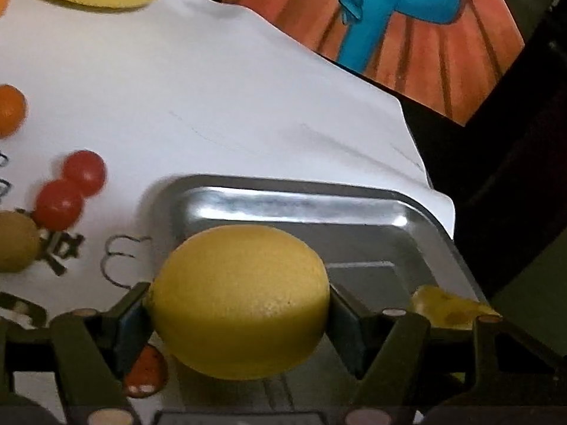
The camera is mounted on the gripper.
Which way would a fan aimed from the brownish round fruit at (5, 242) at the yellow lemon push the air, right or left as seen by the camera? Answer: Right
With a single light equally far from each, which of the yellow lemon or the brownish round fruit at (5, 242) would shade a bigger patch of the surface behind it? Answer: The yellow lemon
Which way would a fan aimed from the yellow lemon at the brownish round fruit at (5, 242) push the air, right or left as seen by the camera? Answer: Left
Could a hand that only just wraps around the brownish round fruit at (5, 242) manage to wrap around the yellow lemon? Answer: No
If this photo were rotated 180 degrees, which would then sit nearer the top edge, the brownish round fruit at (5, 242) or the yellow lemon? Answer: The yellow lemon
